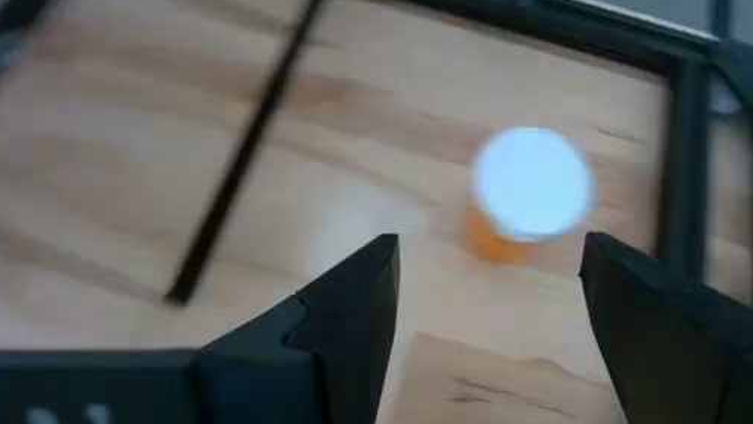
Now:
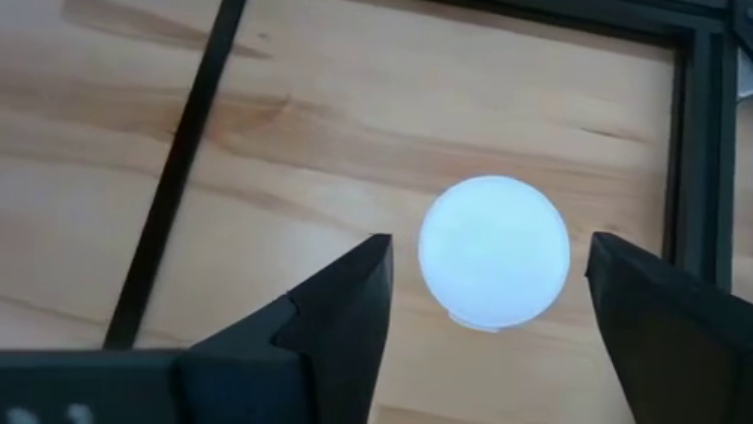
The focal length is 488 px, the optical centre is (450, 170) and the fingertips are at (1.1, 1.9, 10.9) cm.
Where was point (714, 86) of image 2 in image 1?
[698, 103]
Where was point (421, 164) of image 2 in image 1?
[456, 143]
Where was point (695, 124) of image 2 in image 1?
[682, 129]
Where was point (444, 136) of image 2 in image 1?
[476, 122]
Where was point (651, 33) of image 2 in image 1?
[649, 61]
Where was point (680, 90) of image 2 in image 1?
[670, 107]
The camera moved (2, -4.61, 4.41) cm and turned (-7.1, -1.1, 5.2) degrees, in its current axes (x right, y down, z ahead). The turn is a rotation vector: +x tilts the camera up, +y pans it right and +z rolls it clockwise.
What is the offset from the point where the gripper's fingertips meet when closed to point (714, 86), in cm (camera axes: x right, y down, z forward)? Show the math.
Same point in image 1: (698, 103)
Lens distortion: small
Corrected for the turn = (698, 103) rotated by (7.1, 1.1, -5.2) degrees = (707, 15)
Disparity in y = 15 - 86 = -71 px
Pixels from centre = 15 - 170 = -155 px
Depth = (focal length × move down - pixels from centre × move ahead) / disparity = (488 × (-4.61) - (-155) × 4.41) / (-71) = (-2249.68 - (-683.55)) / (-71) = -1566.13 / (-71) = 22.1 cm
Right of the camera ≈ 12.1 cm
Down from the camera ≈ -3.9 cm
From the fingertips = (right, down, depth) - fingertips = (12.1, -3.9, 22.1) - (1.1, 1.9, 10.9) = (11.0, -5.8, 11.2) cm
Between the fingers? no
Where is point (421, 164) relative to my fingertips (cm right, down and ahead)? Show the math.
Same point in image 1: (456, 143)
Lens distortion: small
Corrected for the turn = (456, 143) rotated by (7.1, 1.1, -5.2) degrees = (460, 81)
Disparity in y = 81 - 164 = -83 px
Pixels from centre = 81 - 170 = -89 px
Depth = (focal length × move down - pixels from centre × move ahead) / disparity = (488 × (-4.61) - (-89) × 4.41) / (-83) = (-2249.68 - (-392.49)) / (-83) = -1857.19 / (-83) = 22.4 cm
Right of the camera = (x - centre x) × depth / focal length = (421 - 450) × 22.4 / 488 = -1.3 cm
Down from the camera = (y - centre y) × depth / focal length = (164 - 170) × 22.4 / 488 = -0.3 cm
From the fingertips = (right, down, depth) - fingertips = (-1.3, -0.3, 22.4) - (1.1, 1.9, 10.9) = (-2.4, -2.2, 11.5) cm
Between the fingers? no
